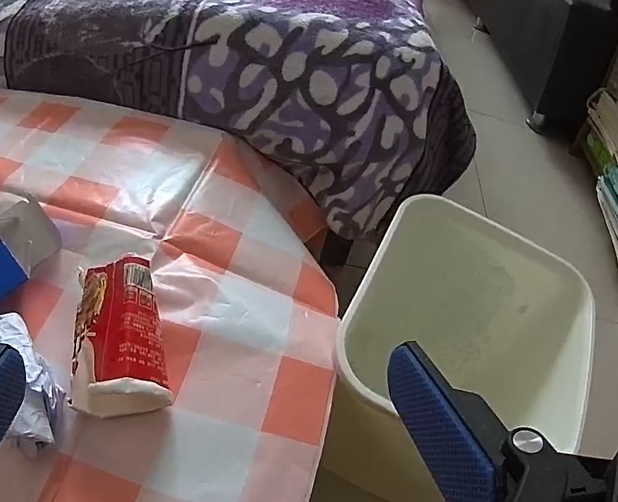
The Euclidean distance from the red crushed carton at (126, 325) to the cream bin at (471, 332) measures 16 inches.
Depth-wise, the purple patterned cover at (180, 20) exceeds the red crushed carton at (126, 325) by 8 inches.
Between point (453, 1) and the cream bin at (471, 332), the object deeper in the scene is point (453, 1).
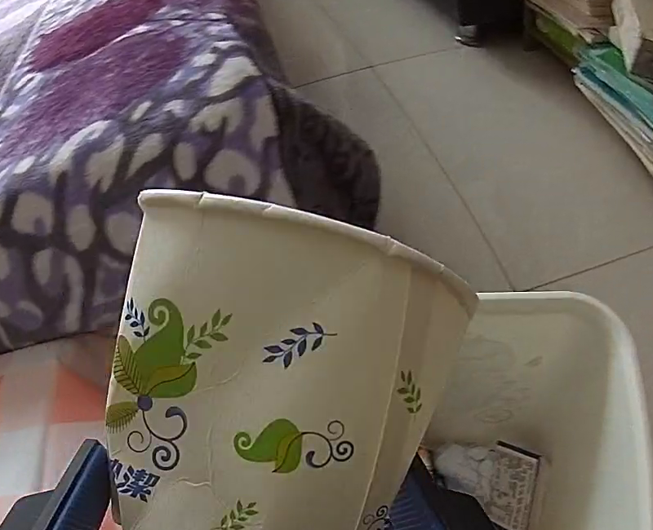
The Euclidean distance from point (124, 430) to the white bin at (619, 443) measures 12 inches.
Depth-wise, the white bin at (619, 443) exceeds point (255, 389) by 7 inches.
